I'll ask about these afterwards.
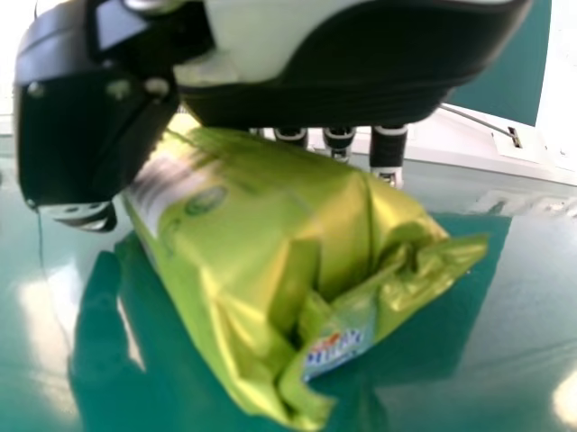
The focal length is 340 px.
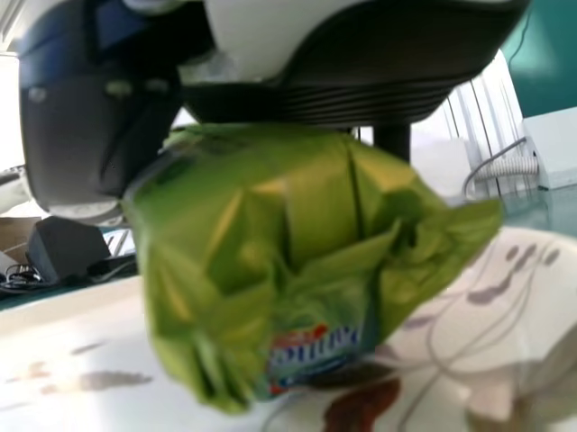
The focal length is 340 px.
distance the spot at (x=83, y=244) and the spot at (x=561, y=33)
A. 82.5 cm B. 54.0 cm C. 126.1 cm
A
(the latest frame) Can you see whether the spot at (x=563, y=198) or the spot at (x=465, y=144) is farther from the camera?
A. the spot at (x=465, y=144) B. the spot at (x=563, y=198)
A
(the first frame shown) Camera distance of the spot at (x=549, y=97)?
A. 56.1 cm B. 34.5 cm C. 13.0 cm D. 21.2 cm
A
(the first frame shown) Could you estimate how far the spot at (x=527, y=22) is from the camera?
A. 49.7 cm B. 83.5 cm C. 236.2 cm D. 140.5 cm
A
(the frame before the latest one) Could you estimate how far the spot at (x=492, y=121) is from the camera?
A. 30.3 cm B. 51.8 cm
B
